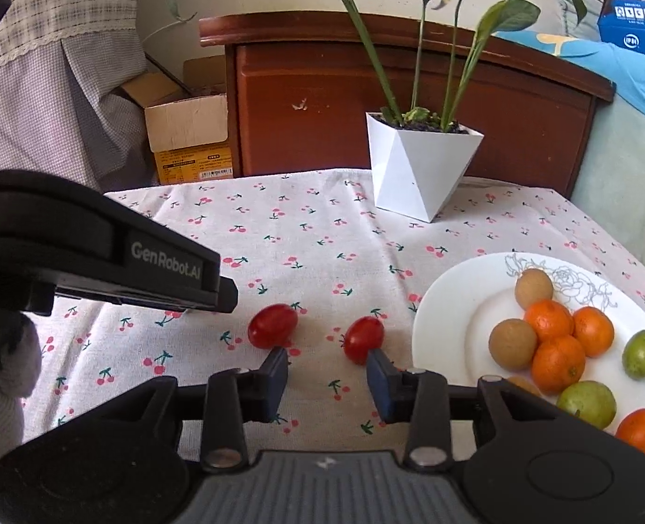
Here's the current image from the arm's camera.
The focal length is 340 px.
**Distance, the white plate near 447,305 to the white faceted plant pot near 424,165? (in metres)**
0.131

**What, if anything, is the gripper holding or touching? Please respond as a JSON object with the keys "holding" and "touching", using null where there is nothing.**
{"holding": null, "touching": null}

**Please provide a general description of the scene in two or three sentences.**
A black gripper faces a table covered with a white cloth bearing a cherry print, on which two small red fruits lie. A plate of assorted fruit stands to the right, and a potted plant stands towards the back of the table. Behind the table are a dark reddish-brown wooden panel and an open cardboard box.

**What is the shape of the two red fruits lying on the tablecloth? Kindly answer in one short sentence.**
They are oval.

